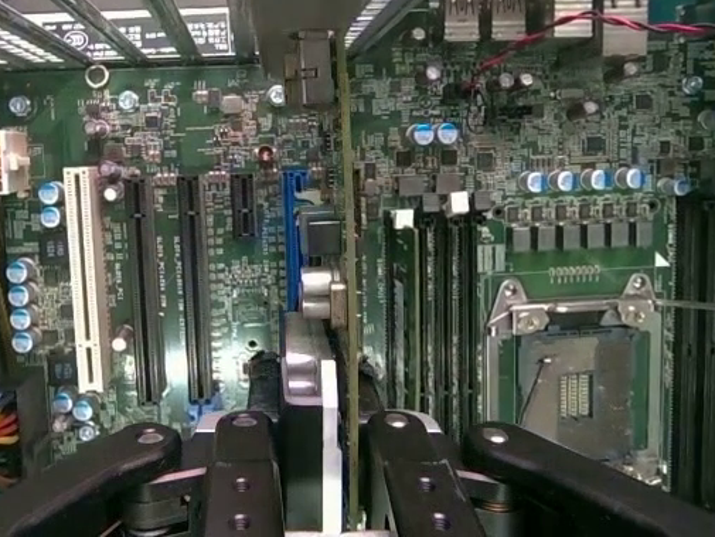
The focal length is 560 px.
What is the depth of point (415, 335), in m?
0.227
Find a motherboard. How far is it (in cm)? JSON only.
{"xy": [518, 186], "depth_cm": 22.6}
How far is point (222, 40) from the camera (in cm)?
18.1
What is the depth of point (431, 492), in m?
0.081
